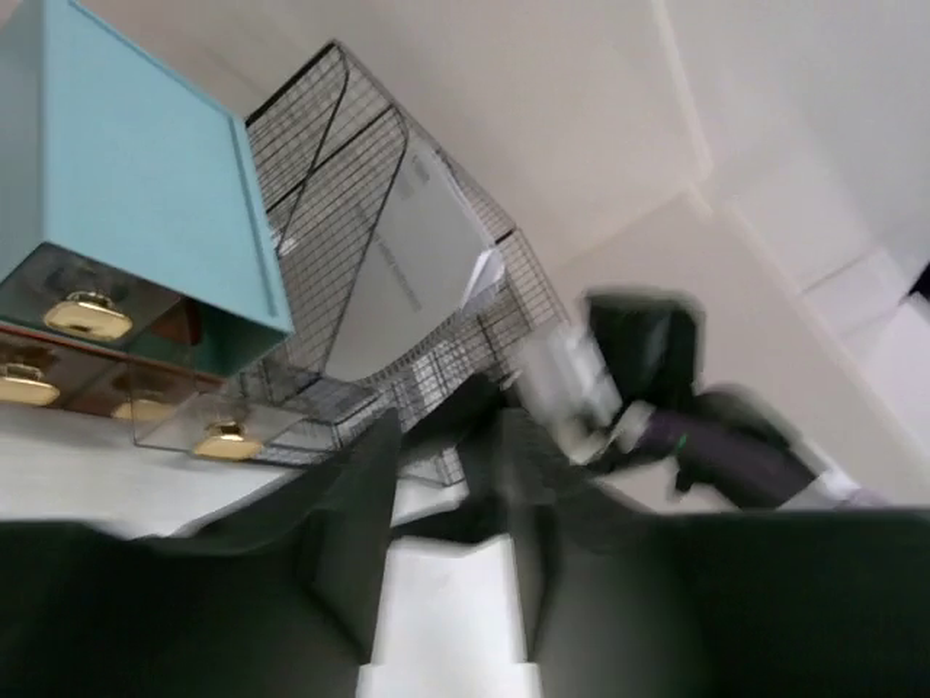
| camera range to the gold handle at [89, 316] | 0.300 m |
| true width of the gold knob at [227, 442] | 0.034 m |
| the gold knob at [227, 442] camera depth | 0.338 m |
